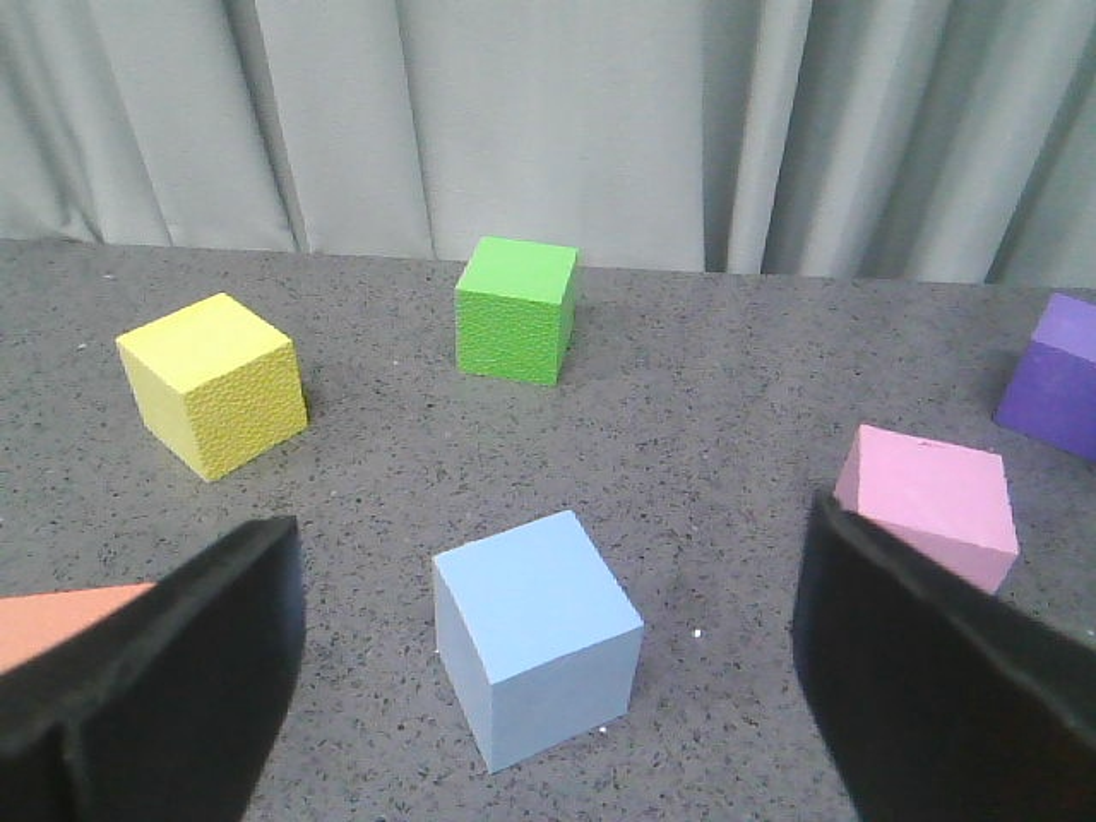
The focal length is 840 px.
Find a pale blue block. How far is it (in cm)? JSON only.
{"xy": [538, 624], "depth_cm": 29.8}
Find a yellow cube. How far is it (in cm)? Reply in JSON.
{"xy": [214, 377], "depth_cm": 39.6}
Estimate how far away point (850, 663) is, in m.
0.095
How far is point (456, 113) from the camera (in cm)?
55.1
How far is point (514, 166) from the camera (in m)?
0.570
